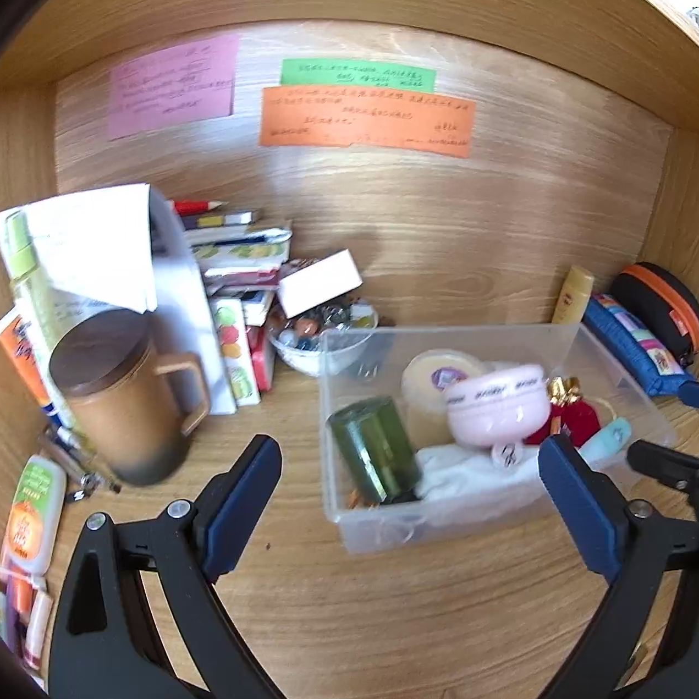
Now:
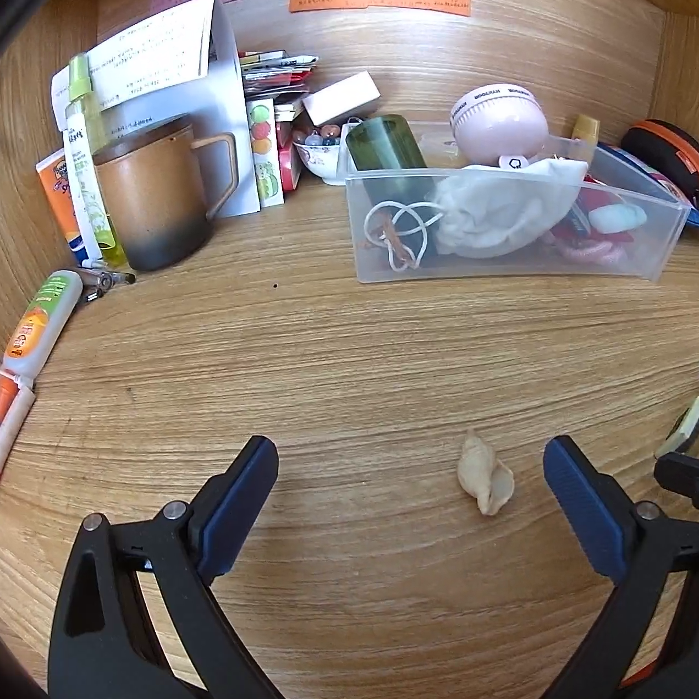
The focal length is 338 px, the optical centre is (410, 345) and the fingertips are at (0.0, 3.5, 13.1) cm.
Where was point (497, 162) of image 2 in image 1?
[490, 450]
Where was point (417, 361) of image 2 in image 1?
[406, 636]
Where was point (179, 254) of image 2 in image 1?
[161, 474]
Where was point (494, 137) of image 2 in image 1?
[492, 435]
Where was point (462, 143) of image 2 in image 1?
[454, 431]
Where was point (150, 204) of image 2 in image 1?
[124, 439]
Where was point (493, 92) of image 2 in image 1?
[497, 391]
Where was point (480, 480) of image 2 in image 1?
out of view
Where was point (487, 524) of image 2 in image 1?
out of view
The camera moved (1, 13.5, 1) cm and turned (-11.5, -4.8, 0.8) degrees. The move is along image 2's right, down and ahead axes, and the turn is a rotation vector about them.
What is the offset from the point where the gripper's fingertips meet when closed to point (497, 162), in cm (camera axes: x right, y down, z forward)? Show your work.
Same point in image 1: (490, 450)
Lens distortion: too large to triangulate
Estimated depth: about 18.6 cm
Right of the camera: about 5.5 cm
Down from the camera: about -11.5 cm
Offset = (right, down, depth) - fingertips = (5.5, -11.5, 18.6) - (0.0, 3.5, 13.1) = (5.5, -15.0, 5.5) cm
Between the fingers? no
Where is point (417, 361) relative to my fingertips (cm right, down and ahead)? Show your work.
Same point in image 1: (406, 636)
Lens distortion: too large to triangulate
Estimated depth: about 16.6 cm
Right of the camera = (x - centre x) * depth / focal length = (417 - 410) * 16.6 / 338 = 0.3 cm
Down from the camera = (y - centre y) * depth / focal length = (361 - 345) * 16.6 / 338 = 0.8 cm
Offset = (right, down, depth) - fingertips = (0.3, 0.8, 16.6) - (0.0, 3.5, 13.1) = (0.3, -2.7, 3.5) cm
Between the fingers? no
